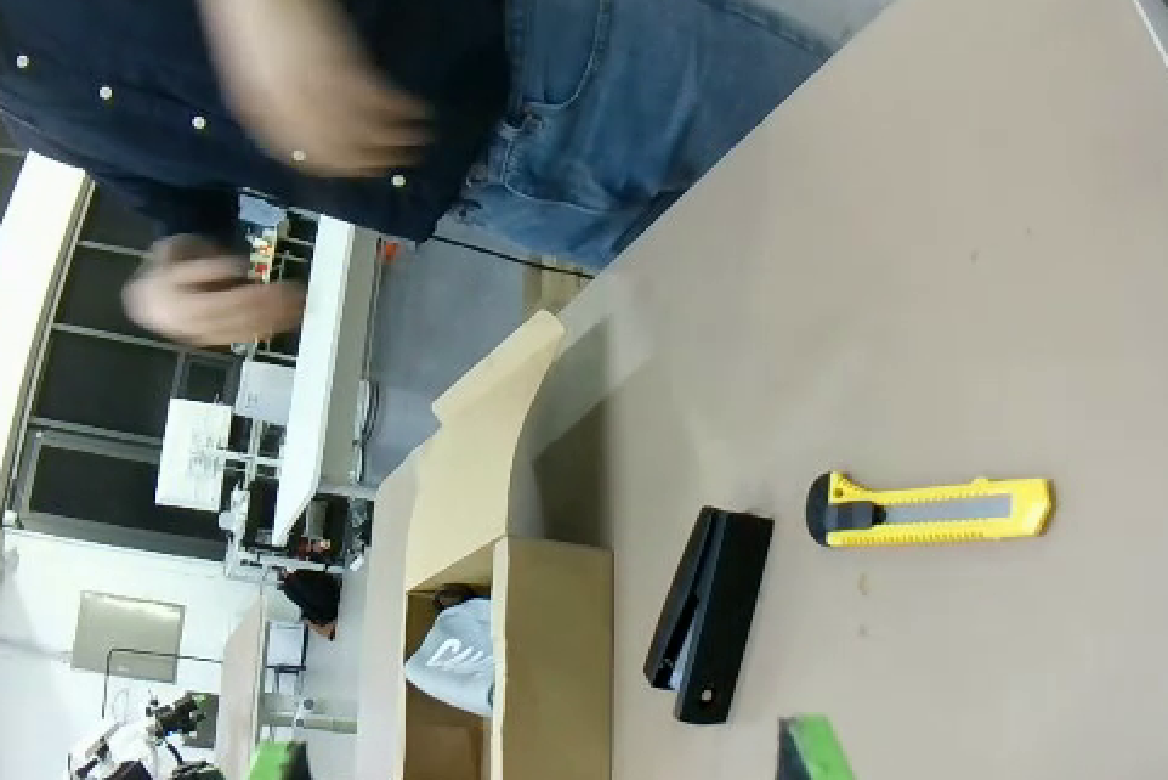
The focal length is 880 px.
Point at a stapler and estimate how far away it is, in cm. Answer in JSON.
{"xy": [710, 613], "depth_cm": 46.7}
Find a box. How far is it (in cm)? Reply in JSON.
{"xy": [545, 676], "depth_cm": 58.9}
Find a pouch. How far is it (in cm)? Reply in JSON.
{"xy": [455, 654], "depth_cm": 73.0}
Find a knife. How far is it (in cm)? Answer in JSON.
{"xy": [933, 506], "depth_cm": 36.0}
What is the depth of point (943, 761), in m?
0.335
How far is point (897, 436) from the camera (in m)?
0.393
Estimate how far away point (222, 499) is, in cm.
479.9
